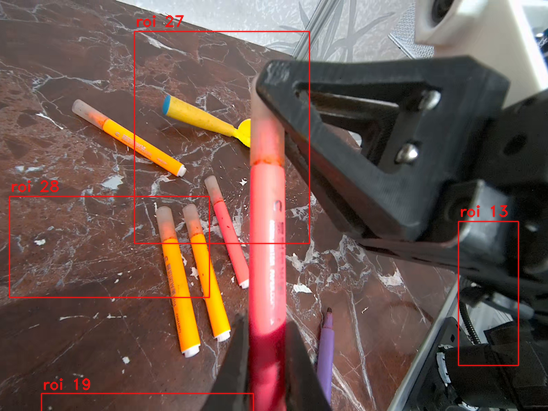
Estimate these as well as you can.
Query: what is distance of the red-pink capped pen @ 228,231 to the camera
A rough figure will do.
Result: It's 10 inches away.
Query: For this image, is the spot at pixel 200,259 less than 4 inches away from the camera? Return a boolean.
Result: false
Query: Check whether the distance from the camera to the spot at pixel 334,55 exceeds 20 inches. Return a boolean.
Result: true
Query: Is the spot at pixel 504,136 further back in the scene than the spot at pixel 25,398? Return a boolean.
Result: false
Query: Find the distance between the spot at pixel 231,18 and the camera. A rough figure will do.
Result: It's about 23 inches away.
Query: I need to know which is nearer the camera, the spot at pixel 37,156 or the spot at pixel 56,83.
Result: That would be the spot at pixel 37,156.
